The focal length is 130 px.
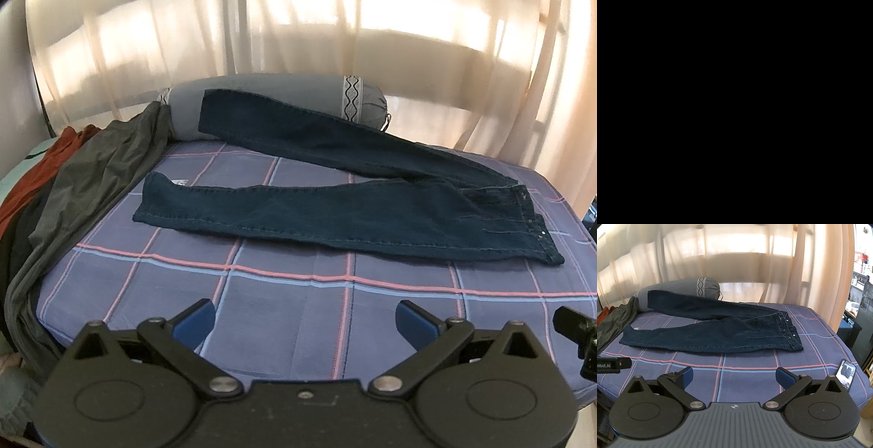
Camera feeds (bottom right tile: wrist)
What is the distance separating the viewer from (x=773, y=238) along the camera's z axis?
0.484 meters

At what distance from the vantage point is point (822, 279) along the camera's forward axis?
0.588 m

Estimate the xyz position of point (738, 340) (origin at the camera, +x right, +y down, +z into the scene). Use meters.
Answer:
(0.003, 0.006, 0.415)

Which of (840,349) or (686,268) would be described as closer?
(840,349)

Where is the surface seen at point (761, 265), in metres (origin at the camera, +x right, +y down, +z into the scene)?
(0.136, -0.405, 0.629)

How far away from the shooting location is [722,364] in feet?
1.127

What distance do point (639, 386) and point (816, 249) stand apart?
888 millimetres

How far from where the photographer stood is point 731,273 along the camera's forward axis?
2.173 feet

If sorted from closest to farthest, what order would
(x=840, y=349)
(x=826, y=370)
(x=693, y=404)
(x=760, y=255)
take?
(x=693, y=404) < (x=826, y=370) < (x=840, y=349) < (x=760, y=255)

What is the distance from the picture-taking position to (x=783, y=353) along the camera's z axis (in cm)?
36.9

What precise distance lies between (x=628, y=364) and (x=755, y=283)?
28.11 inches

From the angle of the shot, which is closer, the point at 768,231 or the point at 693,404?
the point at 693,404

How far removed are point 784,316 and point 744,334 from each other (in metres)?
0.239

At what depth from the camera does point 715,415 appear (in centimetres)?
5.0

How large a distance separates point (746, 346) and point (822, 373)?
0.242m

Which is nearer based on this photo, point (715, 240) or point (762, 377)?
point (762, 377)

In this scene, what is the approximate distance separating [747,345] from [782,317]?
18.6cm

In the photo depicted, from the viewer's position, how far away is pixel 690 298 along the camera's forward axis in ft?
2.000

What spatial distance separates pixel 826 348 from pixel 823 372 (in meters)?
0.127

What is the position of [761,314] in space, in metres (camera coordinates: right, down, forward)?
(0.113, -0.109, 0.574)

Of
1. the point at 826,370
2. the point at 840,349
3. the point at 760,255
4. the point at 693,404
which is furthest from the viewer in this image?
the point at 760,255

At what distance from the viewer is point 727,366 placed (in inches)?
13.28

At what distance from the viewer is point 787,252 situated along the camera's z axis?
52.5 cm
